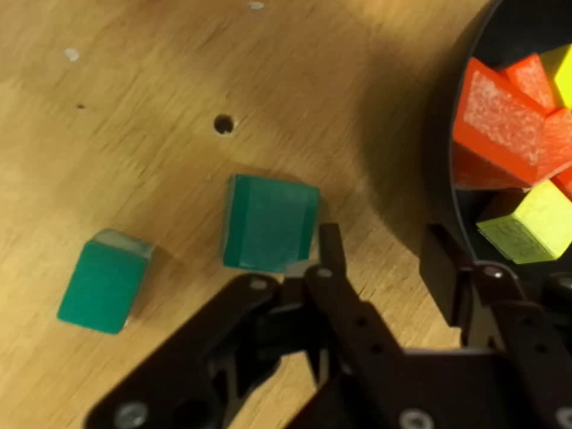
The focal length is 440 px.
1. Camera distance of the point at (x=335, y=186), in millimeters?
222 mm, roughly.
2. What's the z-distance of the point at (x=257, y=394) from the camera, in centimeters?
22.8 cm, roughly.
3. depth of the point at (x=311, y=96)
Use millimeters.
It's 214 mm away.
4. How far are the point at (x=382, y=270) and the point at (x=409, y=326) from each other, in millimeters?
About 37 mm apart.
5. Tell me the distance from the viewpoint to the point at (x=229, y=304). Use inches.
The point at (x=229, y=304) sits about 4.3 in away.
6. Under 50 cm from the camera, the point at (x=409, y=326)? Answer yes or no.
Yes.
